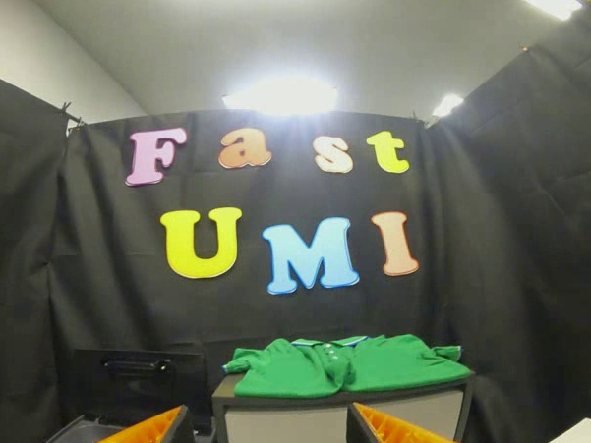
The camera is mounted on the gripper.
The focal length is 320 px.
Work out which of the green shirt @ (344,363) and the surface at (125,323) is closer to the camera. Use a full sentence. Checking the green shirt @ (344,363) against the surface at (125,323), the one with less depth is the green shirt @ (344,363).
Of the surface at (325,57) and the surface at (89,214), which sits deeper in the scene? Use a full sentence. Measured from the camera, the farther of the surface at (325,57) and the surface at (89,214) is the surface at (325,57).
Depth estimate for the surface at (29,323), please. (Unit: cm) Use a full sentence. The distance from the camera to the surface at (29,323) is 75.4 centimeters.
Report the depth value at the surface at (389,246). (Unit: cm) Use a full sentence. The z-distance from the camera to the surface at (389,246) is 127.1 centimeters.
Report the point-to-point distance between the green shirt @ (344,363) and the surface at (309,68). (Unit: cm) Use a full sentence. Going straight from the green shirt @ (344,363) to the surface at (309,68) covers 283.7 centimeters.
